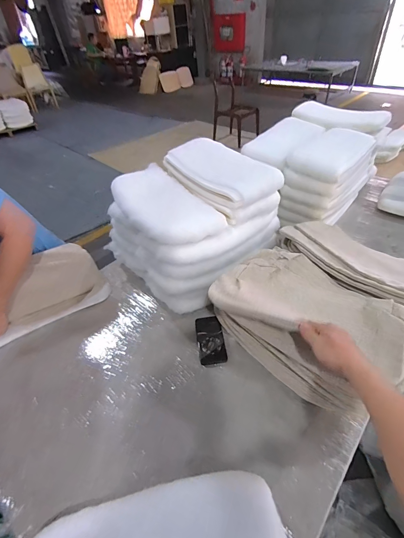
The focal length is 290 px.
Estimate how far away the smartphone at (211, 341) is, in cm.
90.6
